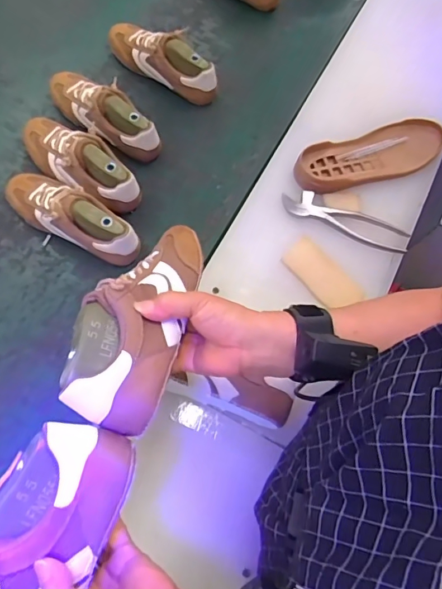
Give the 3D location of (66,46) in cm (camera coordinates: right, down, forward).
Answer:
(-30.3, -48.6, 84.6)

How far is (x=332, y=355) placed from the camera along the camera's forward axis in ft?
1.151

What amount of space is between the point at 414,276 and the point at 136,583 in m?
0.681

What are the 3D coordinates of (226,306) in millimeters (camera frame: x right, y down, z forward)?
(5, 10, 402)

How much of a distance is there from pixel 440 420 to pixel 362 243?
17.75 inches

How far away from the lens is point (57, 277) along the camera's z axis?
26.92 inches

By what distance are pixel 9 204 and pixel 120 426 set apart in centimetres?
50.7

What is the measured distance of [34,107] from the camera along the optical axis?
797mm

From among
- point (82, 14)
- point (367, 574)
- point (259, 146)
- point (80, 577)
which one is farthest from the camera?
point (82, 14)

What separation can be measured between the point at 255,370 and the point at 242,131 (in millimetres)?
533

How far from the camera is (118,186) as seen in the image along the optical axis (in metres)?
0.669

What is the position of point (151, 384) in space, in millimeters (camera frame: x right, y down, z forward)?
(-58, 74, 377)

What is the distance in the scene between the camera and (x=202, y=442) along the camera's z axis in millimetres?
584

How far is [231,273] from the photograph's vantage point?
63.8cm

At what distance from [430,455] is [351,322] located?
0.178m

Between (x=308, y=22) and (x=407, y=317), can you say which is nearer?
(x=407, y=317)

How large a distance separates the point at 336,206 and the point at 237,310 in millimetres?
353

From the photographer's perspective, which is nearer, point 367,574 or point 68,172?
point 367,574

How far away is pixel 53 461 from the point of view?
339 mm

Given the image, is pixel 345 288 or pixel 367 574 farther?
pixel 345 288

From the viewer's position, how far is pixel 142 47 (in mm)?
777

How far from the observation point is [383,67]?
0.916 meters

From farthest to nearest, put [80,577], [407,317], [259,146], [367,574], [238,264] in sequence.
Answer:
[259,146], [238,264], [407,317], [80,577], [367,574]
